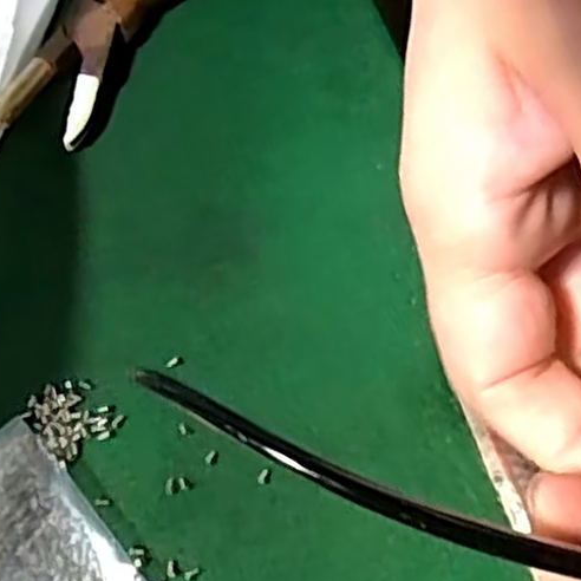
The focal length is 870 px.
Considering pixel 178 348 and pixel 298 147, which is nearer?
pixel 178 348

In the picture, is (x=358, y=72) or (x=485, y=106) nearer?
(x=485, y=106)

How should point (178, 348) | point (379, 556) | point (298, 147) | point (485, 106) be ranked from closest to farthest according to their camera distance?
point (485, 106) → point (379, 556) → point (178, 348) → point (298, 147)

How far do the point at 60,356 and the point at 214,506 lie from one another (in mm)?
59

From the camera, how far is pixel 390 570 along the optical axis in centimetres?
21.5

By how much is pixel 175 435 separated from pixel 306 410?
35 millimetres

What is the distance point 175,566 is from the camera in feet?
0.711

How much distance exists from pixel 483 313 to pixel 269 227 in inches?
4.54

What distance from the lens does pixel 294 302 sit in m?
0.247

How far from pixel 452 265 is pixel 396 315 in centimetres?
9.4

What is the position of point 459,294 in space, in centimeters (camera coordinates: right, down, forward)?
(2.9, 0.0, 15.2)

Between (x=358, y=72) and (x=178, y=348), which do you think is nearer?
(x=178, y=348)

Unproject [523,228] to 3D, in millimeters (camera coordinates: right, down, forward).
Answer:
(39, -10, 146)

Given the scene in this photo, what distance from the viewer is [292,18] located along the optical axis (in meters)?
0.295

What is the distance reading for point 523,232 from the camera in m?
0.147

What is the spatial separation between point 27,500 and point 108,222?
0.082 m

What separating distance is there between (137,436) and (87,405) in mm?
16

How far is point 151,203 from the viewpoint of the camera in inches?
10.34

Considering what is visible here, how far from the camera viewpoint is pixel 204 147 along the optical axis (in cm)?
27.2

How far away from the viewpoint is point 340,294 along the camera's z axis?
248 mm

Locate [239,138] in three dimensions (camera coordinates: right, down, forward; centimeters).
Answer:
(-1.6, -4.8, 27.3)

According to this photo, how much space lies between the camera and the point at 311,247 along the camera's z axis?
10.00 inches

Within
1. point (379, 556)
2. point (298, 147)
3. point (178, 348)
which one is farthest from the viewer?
point (298, 147)
